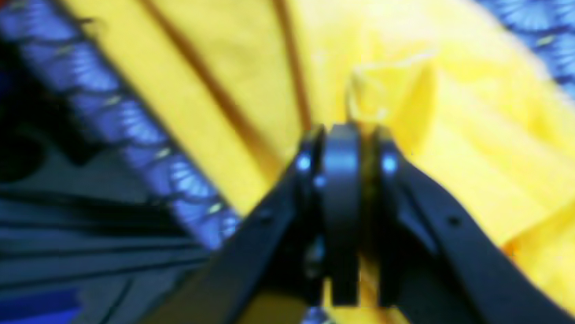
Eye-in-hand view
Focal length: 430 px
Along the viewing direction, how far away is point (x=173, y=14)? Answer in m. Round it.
0.24
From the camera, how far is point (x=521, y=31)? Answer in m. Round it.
0.21
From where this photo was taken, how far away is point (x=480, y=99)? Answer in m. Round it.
0.20
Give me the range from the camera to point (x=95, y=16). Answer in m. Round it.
0.25
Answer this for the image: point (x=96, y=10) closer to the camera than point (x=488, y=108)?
Nope.
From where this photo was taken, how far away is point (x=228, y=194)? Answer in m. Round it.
0.22
